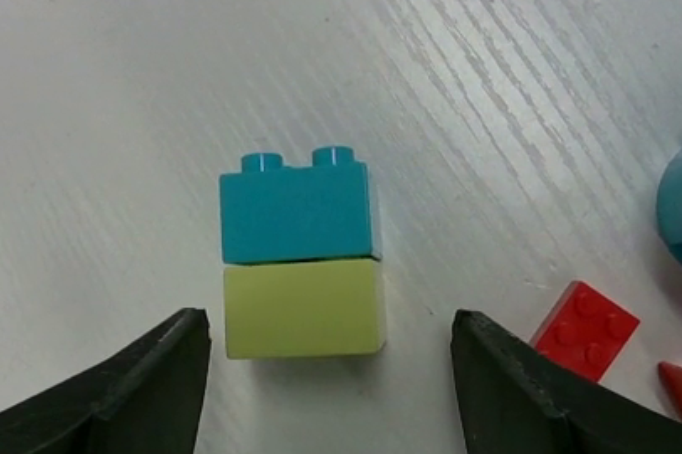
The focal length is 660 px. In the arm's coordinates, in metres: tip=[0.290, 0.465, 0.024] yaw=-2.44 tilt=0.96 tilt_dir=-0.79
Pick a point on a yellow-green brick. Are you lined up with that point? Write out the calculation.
Yellow-green brick: at (303, 310)
Spot straight below the gripper: (327, 323)
Gap right in the image: about -0.004 m
Gap up in the image: about 0.003 m
Image right, in the arm's axes = (cos(yaw), sin(yaw)) = (cos(-2.44), sin(-2.44)) = (-0.764, -0.645)
Image up, in the arm's axes = (-sin(yaw), cos(yaw)) = (0.645, -0.764)
Move = gap right * image right + gap up * image up = -0.004 * (-0.764, -0.645) + 0.003 * (0.645, -0.764) = (0.005, 0.000) m
New position = tip + move = (0.290, 0.465) + (0.005, 0.000) = (0.295, 0.465) m
Length of the move = sqrt(0.005^2 + 0.000^2) = 0.005 m
Lined up (within 0.02 m)? 0.005 < 0.02, so yes
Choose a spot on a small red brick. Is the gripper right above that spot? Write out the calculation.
Small red brick: at (582, 327)
Spot straight below the gripper: (327, 323)
Gap right in the image: about 0.056 m
Gap up in the image: about -0.002 m
Image right, in the arm's axes = (cos(yaw), sin(yaw)) = (cos(-2.44), sin(-2.44)) = (-0.764, -0.645)
Image up, in the arm's axes = (-sin(yaw), cos(yaw)) = (0.645, -0.764)
Move = gap right * image right + gap up * image up = 0.056 * (-0.764, -0.645) + (-0.002) * (0.645, -0.764) = (-0.044, -0.035) m
New position = tip + move = (0.290, 0.465) + (-0.044, -0.035) = (0.246, 0.430) m
Length of the move = sqrt((-0.044)^2 + (-0.035)^2) = 0.056 m
Lined up (within 0.02 m)? 0.056 >= 0.02, so no
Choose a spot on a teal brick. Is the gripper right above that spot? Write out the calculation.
Teal brick: at (296, 212)
Spot straight below the gripper: (327, 323)
Gap right in the image: about -0.004 m
Gap up in the image: about 0.023 m
Image right, in the arm's axes = (cos(yaw), sin(yaw)) = (cos(-2.44), sin(-2.44)) = (-0.764, -0.645)
Image up, in the arm's axes = (-sin(yaw), cos(yaw)) = (0.645, -0.764)
Move = gap right * image right + gap up * image up = -0.004 * (-0.764, -0.645) + 0.023 * (0.645, -0.764) = (0.018, -0.015) m
New position = tip + move = (0.290, 0.465) + (0.018, -0.015) = (0.308, 0.450) m
Length of the move = sqrt(0.018^2 + (-0.015)^2) = 0.023 m
Lined up (within 0.02 m)? 0.023 >= 0.02, so no
